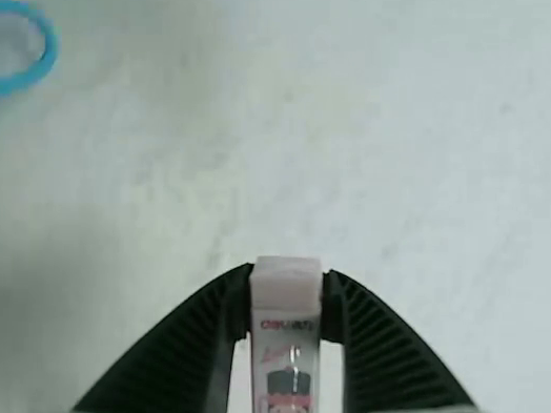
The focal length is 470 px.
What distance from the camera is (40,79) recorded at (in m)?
0.23

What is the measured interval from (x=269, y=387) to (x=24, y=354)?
18.2 centimetres

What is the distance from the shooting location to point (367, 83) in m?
0.22

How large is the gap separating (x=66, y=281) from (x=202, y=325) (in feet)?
0.54

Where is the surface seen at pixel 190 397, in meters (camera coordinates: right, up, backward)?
(-0.015, -0.035, -0.087)

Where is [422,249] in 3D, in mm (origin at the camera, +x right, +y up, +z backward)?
(76, -22, -239)

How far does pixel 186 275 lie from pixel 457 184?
145mm

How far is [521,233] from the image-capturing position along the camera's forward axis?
237mm

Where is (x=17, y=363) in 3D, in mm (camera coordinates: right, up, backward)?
(-135, -82, -257)

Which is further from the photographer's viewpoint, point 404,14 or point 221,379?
point 404,14

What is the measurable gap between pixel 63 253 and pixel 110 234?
0.084ft

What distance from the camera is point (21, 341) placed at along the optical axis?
0.833 ft

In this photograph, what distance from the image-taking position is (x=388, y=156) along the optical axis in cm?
23.0

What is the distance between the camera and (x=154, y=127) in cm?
23.0

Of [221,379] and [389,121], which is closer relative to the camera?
[221,379]

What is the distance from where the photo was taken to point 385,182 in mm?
232

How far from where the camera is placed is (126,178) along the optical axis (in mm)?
235

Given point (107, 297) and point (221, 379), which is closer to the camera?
point (221, 379)

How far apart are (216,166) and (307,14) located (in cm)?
8.2

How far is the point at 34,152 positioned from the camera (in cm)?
23.3

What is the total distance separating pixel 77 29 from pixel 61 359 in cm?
16.5
